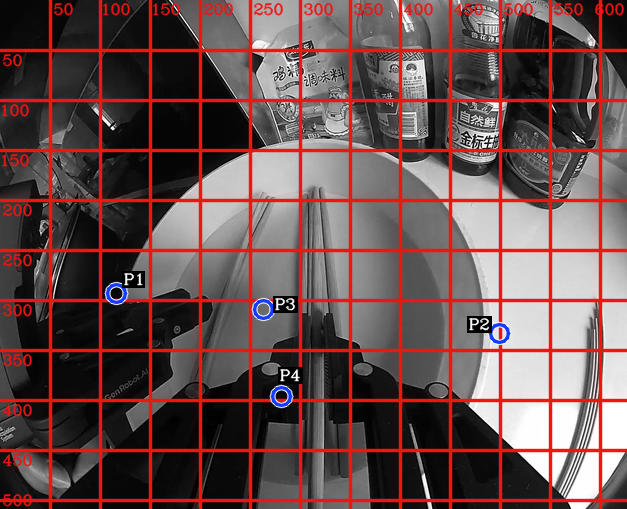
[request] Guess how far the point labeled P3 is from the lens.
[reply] Depth: 19.1 cm.
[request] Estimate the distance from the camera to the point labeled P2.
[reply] Depth: 14.4 cm.
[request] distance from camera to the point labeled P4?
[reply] I'd estimate 6.9 cm.
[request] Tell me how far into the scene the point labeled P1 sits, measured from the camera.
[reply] Looks like 23.8 cm.
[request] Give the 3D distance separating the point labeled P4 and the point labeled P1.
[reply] That's roughly 30.4 cm.
